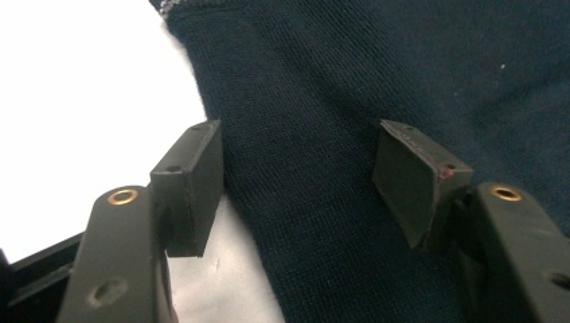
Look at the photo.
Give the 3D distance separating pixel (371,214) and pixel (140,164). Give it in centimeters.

Roughly 9.7 cm.

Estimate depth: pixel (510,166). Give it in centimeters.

The camera is 11.8 cm from pixel (510,166).

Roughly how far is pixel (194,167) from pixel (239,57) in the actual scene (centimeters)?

They're about 7.4 cm apart.

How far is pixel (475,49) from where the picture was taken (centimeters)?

Pixel (475,49) sits about 14.5 cm away.

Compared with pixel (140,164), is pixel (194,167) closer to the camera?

Yes.

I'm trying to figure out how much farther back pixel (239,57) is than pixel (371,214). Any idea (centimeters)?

It's 2.5 cm deeper.

